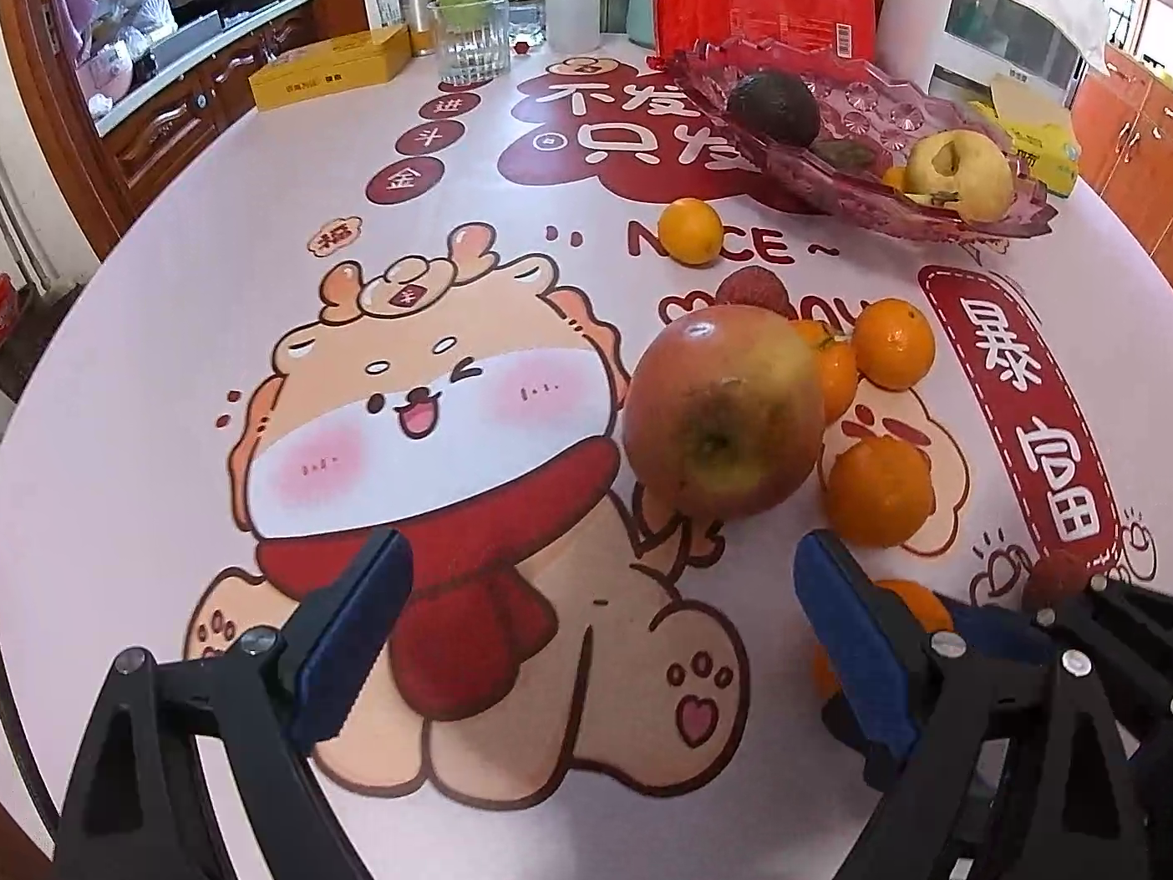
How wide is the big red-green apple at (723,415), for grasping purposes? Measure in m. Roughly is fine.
~0.06 meters.

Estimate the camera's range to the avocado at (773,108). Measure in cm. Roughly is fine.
~24 centimeters.

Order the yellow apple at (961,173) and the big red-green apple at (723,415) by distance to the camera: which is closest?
The big red-green apple.

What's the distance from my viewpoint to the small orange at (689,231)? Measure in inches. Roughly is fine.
~9 inches.

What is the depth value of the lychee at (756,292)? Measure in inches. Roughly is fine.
~8 inches.

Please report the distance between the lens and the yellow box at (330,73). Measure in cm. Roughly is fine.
~43 centimeters.

